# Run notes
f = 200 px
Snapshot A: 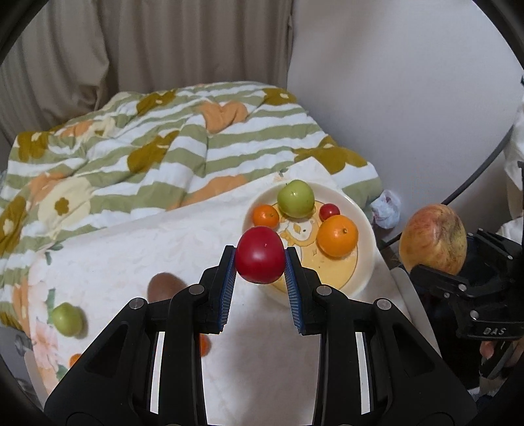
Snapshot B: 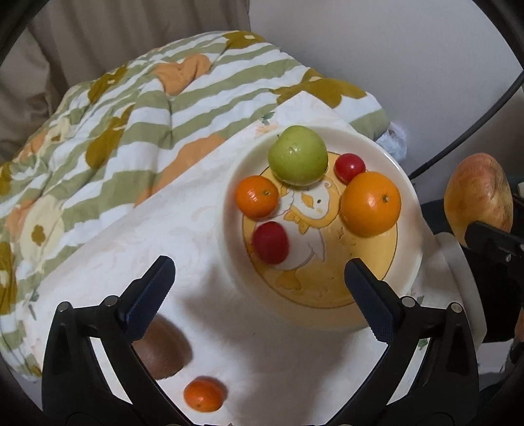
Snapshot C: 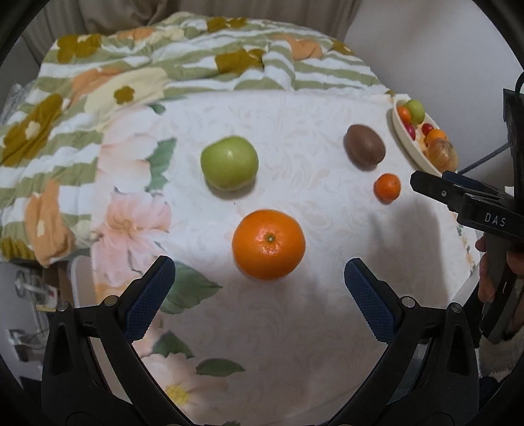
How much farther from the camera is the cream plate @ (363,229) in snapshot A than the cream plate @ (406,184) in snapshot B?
10.9 cm
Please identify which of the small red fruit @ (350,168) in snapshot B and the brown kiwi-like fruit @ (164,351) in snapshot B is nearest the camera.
The brown kiwi-like fruit
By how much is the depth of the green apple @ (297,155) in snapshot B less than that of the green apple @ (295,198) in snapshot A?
11.5 cm
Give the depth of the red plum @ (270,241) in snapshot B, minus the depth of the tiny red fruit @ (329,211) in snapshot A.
-14.0 cm
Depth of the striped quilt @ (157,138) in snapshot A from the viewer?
Approximately 65.7 cm
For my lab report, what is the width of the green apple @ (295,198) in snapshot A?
Approximately 5.6 cm
